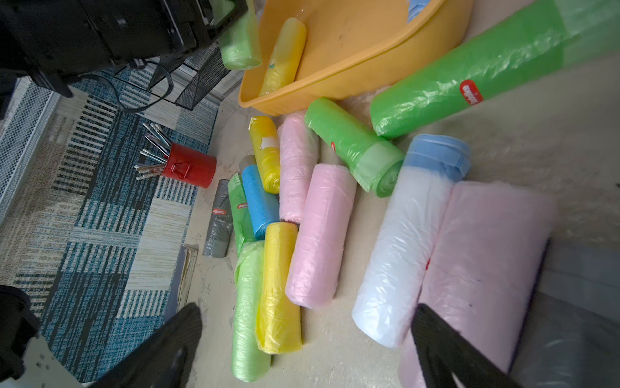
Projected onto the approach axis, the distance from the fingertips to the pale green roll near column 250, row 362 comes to 0.08 m.
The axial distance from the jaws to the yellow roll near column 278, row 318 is 0.09 m.
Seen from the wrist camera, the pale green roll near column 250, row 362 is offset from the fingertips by 0.07 m left.
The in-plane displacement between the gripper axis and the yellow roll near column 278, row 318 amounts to 0.03 m left and 0.13 m down.
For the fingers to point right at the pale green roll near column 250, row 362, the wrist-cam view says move down.
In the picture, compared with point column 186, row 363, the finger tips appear higher.
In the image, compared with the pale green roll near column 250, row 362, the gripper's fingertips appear higher.
